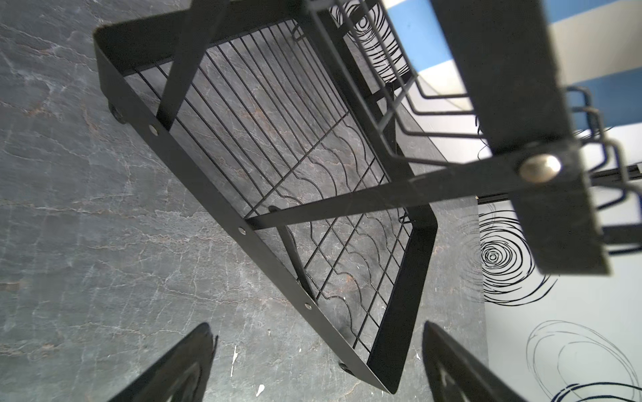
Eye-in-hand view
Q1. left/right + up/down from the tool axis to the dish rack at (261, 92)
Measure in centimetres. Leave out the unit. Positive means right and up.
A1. [-7.1, +7.7]

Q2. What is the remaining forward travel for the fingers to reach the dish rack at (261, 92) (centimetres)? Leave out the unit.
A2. 26.5

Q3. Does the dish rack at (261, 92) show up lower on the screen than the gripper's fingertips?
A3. no

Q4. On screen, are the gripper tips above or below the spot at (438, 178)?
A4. below

